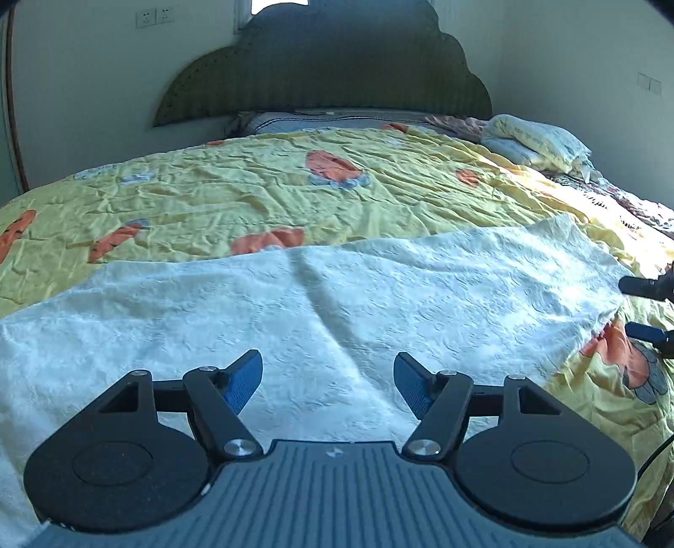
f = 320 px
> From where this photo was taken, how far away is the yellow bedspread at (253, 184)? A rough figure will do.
approximately 43 cm
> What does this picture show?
A robot gripper is in front of a bed that has a patterned yellow cover, a white cloth spread over it and a dark headboard behind.
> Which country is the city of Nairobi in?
Kenya
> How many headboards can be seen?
One
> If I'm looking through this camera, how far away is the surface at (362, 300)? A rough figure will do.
approximately 24 cm
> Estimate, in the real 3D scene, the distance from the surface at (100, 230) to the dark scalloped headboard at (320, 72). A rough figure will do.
approximately 135 cm
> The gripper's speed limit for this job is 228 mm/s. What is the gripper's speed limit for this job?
The speed limit is 228 mm/s.
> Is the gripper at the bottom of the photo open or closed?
Open
